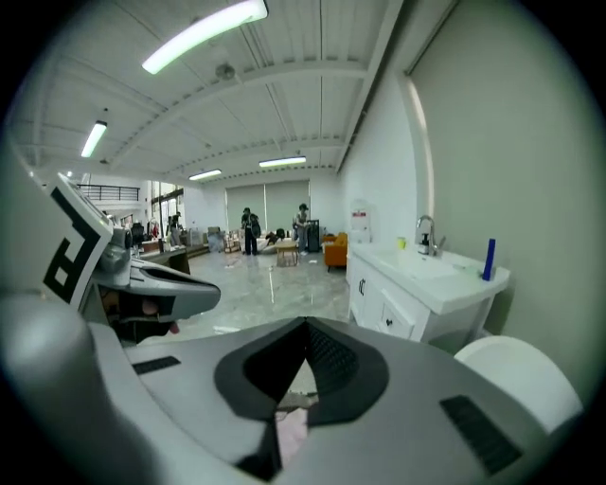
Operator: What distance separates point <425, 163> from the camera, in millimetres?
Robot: Point <425, 163> sits about 876 millimetres away.
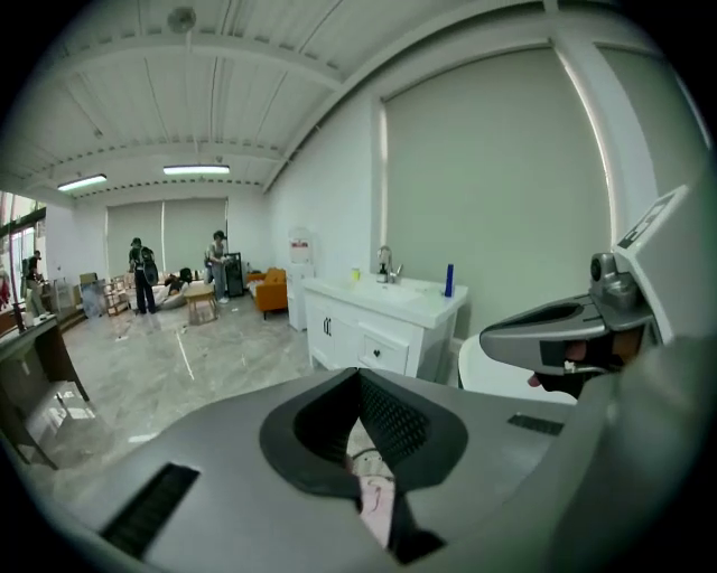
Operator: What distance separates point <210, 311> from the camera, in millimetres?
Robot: Point <210, 311> sits about 2456 millimetres away.
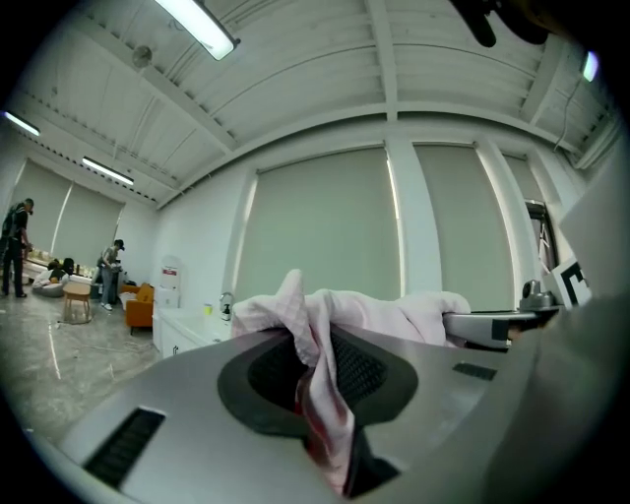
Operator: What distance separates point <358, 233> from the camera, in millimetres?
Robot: Point <358, 233> sits about 1135 millimetres away.
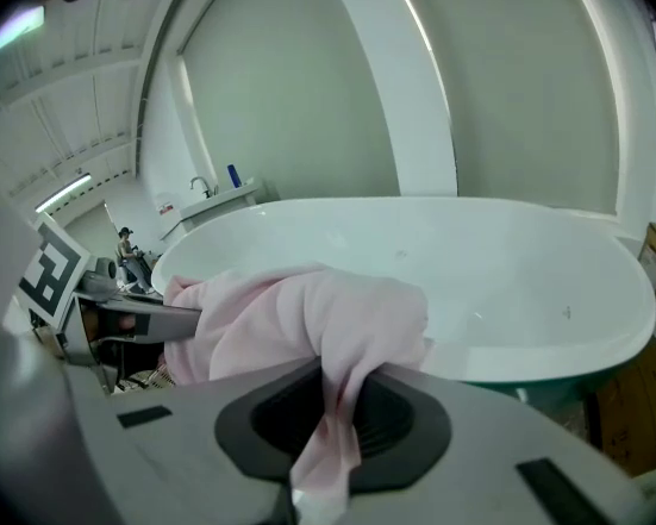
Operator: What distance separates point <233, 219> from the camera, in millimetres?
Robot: Point <233, 219> sits about 798 millimetres away.
